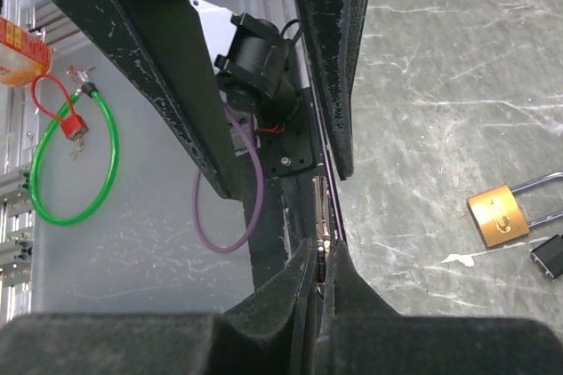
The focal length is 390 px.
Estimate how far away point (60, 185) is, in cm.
62.7
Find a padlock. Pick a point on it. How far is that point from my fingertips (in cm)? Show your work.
Where the fingertips would meet: at (324, 247), depth ≈ 14.9 cm
Padlock: at (494, 205), depth ≈ 41.0 cm
Forward = object depth - fingertip depth = 41.0 - 14.9 = 26.1 cm
Right of the fingertips ≈ 17.0 cm
Down from the fingertips ≈ -1.2 cm
Straight-line distance = √(forward² + right² + down²) = √(26.1² + 17.0² + (-1.2)²) = 31.2 cm
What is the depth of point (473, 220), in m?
0.43
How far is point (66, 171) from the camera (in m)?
0.63
